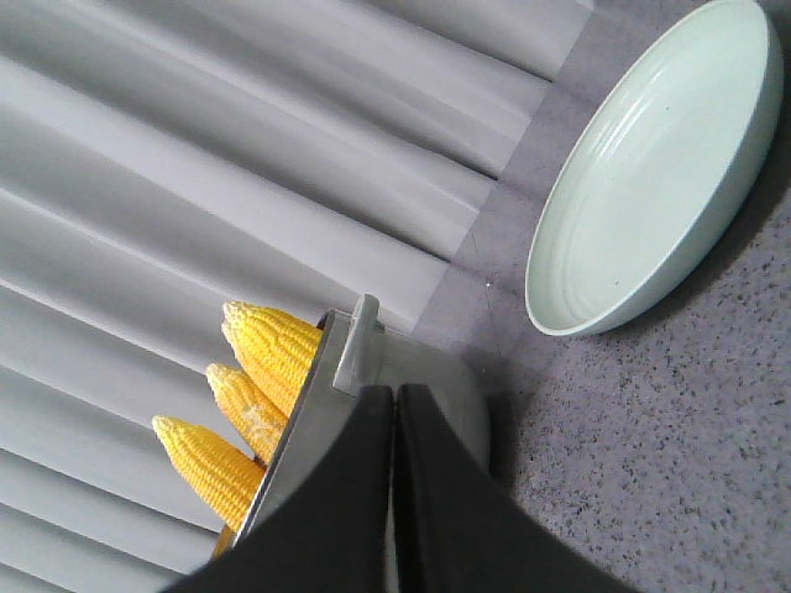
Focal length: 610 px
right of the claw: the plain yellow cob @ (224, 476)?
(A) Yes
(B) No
(B) No
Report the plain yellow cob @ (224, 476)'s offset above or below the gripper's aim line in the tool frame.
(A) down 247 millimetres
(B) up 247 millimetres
(A) down 247 millimetres
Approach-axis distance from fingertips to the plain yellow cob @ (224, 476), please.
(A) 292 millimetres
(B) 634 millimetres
(A) 292 millimetres
